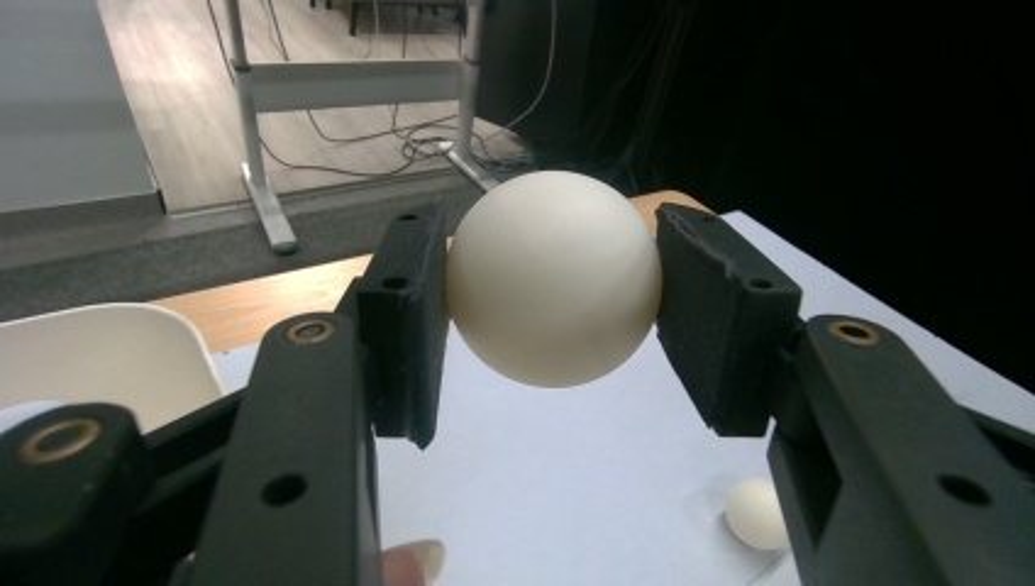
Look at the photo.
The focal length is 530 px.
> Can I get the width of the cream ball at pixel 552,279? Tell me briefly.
Maybe 44 millimetres.
